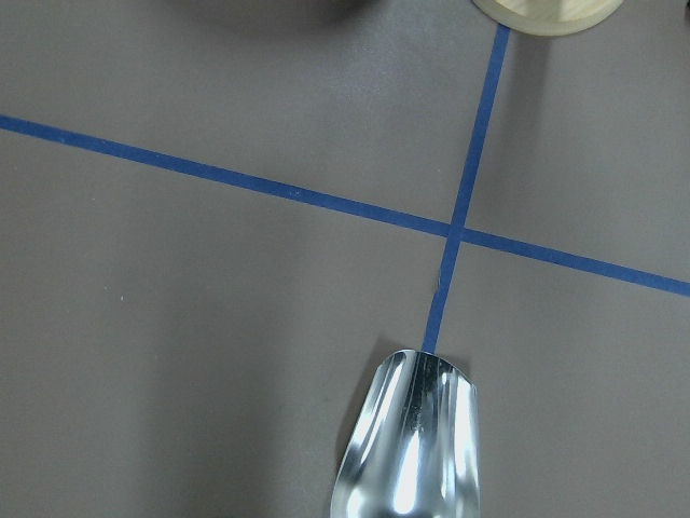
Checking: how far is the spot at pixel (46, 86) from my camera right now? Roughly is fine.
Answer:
35 cm
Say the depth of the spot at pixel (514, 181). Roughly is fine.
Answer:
37 cm
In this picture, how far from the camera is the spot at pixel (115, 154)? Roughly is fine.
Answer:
35 cm
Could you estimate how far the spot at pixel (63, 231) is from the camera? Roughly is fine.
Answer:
35 cm
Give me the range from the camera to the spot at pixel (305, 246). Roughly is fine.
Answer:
36 cm
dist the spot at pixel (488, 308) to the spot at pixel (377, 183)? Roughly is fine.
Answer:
12 cm
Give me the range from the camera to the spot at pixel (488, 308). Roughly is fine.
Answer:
36 cm
